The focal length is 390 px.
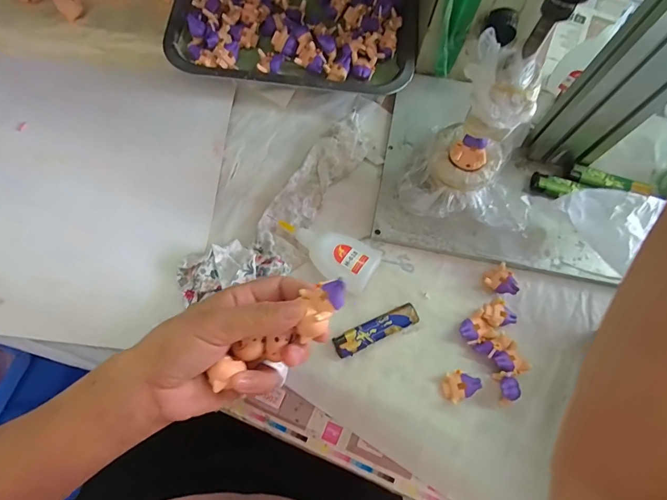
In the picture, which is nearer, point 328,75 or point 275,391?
point 275,391

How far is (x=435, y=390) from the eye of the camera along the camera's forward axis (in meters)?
0.350

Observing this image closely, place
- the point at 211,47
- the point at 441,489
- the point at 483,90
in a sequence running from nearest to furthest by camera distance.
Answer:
1. the point at 483,90
2. the point at 441,489
3. the point at 211,47

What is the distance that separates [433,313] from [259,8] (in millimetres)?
376

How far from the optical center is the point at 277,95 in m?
0.435

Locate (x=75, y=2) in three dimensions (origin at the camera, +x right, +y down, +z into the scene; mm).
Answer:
(-290, -279, 438)

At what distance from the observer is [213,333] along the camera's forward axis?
0.244 metres

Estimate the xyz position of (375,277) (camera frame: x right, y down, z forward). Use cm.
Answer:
(4.0, 2.7, 38.3)

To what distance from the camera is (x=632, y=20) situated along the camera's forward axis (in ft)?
0.937

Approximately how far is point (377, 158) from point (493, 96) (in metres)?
0.165

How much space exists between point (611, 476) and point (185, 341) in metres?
0.237

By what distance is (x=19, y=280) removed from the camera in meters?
0.369

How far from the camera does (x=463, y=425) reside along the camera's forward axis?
0.345 metres

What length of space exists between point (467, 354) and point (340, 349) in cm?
11.6

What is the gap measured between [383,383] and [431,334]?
63 mm

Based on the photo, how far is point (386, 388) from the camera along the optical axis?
1.145 feet

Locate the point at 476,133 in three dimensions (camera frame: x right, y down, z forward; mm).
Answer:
(110, -89, 305)

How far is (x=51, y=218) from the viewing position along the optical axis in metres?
0.388

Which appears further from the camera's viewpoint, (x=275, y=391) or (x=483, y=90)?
(x=275, y=391)

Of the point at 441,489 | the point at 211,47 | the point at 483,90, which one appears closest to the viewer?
the point at 483,90

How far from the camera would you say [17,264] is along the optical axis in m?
0.373

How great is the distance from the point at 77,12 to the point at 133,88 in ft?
0.377

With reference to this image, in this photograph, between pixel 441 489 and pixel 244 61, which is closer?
pixel 441 489
